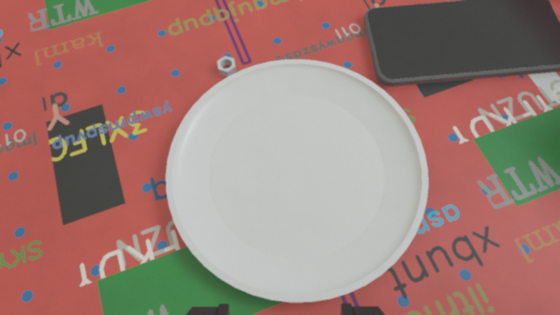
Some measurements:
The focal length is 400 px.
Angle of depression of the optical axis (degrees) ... 66 degrees
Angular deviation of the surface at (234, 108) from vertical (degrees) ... 75 degrees
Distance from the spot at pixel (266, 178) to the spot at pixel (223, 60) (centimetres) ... 10.1 cm
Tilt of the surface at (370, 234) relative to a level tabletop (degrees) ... 15 degrees
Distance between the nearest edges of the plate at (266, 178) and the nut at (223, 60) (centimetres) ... 1.0 cm
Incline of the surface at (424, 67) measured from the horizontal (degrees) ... 0 degrees
